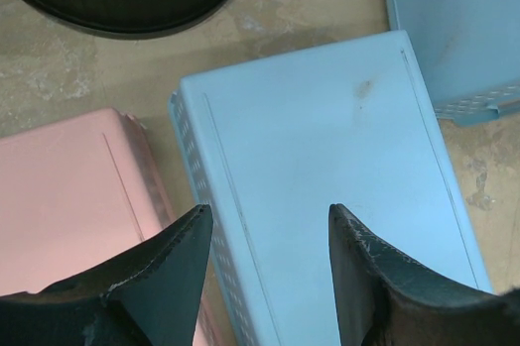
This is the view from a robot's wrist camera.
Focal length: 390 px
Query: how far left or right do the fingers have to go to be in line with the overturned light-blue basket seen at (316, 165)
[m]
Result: About 0.027 m to the right.
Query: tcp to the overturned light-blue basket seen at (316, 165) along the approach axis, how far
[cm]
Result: 9.8 cm more.
